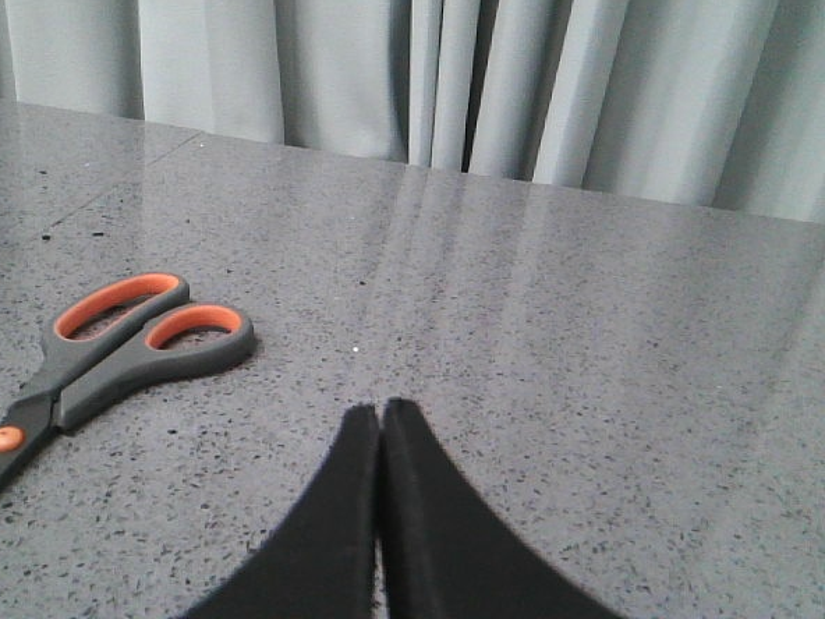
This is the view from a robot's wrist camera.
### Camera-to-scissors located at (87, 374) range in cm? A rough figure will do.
25

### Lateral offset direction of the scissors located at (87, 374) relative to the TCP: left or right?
left

